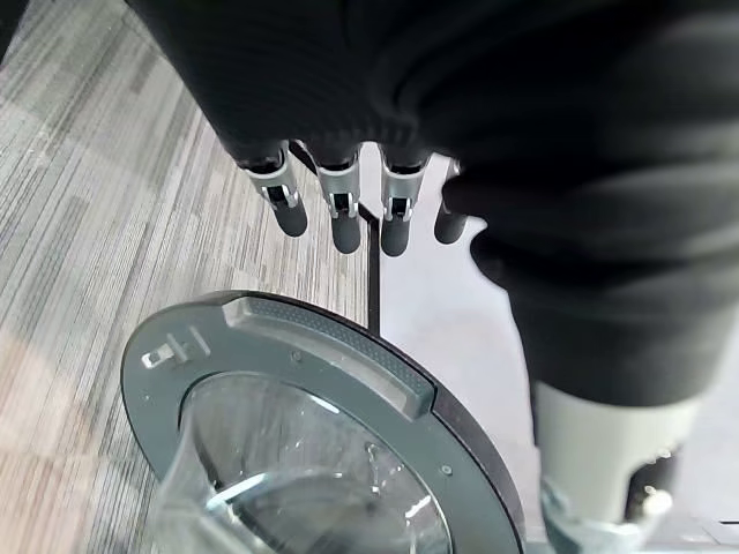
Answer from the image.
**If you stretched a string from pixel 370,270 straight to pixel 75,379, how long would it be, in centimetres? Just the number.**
84.2

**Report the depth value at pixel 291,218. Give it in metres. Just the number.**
0.176

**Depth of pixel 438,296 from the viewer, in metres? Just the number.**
1.063

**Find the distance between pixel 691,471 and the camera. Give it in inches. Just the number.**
26.3

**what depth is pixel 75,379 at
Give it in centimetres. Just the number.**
52.3

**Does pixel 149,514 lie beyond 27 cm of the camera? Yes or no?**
Yes

